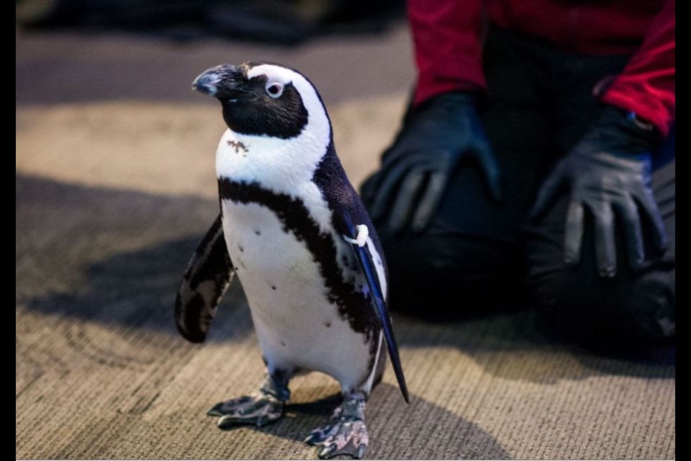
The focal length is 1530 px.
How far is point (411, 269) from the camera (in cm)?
202.1
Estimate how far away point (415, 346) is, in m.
1.968
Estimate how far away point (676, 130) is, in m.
1.971
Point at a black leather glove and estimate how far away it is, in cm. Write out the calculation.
Position in the image: (607, 189)
Edges: (602, 274), (615, 107)
Size in the image = √((615 − 602)² + (274 − 107)²) = 168 px
Physical size ≈ 21.0 cm
Distance from the camera = focal length × physical size / size in the image = 1530 × 21.0 / 168 = 191.2 cm
